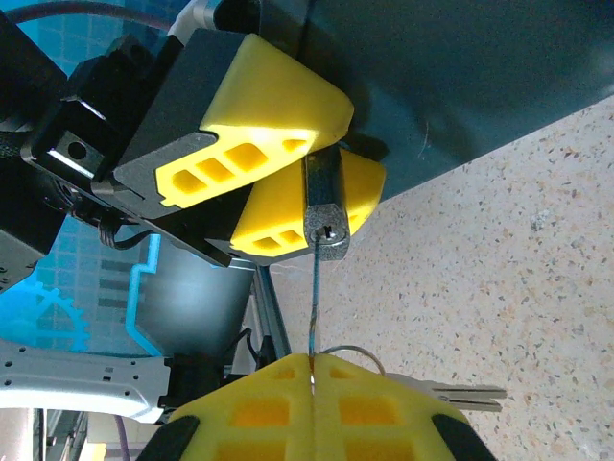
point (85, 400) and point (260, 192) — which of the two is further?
point (85, 400)

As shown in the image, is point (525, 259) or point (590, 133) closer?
point (590, 133)

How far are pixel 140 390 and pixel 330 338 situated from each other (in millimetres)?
235

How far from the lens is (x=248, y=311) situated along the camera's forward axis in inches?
31.60

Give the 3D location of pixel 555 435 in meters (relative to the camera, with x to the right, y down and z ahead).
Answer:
(0.101, 0.082, 0.151)

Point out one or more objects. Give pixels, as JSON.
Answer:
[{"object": "thin key ring", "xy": [357, 353]}]

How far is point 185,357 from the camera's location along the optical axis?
1.576 ft

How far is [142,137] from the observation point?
4.68 inches

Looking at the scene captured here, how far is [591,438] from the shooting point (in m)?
0.14

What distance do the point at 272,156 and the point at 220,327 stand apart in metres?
0.78

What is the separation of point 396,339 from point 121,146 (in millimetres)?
215

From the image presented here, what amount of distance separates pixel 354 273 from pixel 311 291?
0.12m

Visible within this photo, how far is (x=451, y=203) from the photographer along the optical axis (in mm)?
235

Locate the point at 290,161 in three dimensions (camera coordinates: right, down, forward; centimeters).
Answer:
(-0.5, -2.1, 11.0)

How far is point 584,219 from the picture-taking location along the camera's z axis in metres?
0.15

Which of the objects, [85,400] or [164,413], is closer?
[85,400]

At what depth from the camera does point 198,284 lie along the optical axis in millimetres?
778

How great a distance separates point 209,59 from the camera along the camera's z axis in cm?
11.5
